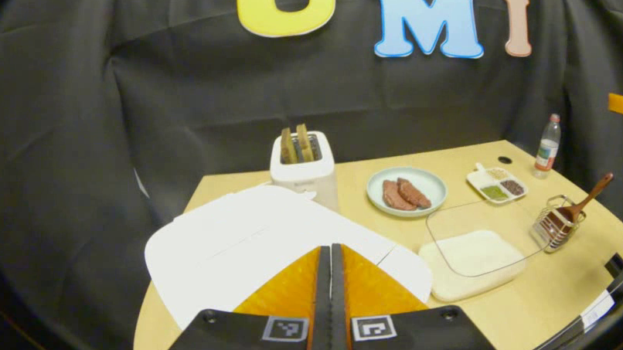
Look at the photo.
Q: Which one's further back, the small white divided dish located at <498, 184> or the spot at pixel <253, 123>?
[a] the small white divided dish located at <498, 184>
[b] the spot at pixel <253, 123>
A: b
Q: In terms of distance from the camera, by what margin does the spot at pixel <136, 96> exceed the white toaster located at <304, 167>?
[a] 10 cm
[b] 25 cm
[c] 6 cm
[d] 16 cm
A: d
Q: I need to know which is nearer the camera, the spot at pixel <536, 96> or the spot at pixel <167, 212>.
[a] the spot at pixel <167, 212>
[b] the spot at pixel <536, 96>
A: b
